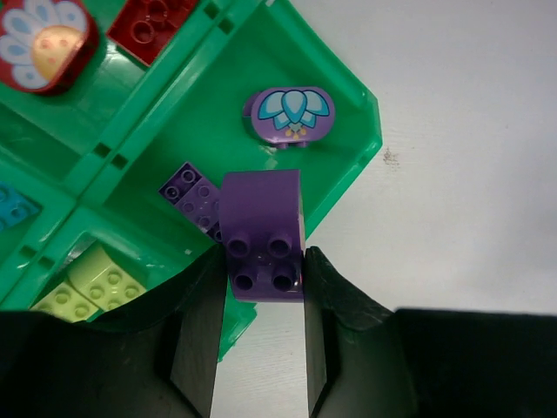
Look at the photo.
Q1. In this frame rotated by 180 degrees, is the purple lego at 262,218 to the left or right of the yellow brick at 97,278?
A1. Left.

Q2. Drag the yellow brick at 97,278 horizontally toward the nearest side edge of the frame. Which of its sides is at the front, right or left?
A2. Left.

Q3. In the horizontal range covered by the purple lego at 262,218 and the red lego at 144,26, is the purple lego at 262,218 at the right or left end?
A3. Right.

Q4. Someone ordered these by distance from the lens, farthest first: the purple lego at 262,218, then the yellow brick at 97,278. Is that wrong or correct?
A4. Wrong.

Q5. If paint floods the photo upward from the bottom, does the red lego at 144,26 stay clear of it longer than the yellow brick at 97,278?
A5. Yes.

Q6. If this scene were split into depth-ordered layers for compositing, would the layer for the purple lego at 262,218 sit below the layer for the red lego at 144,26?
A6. No.

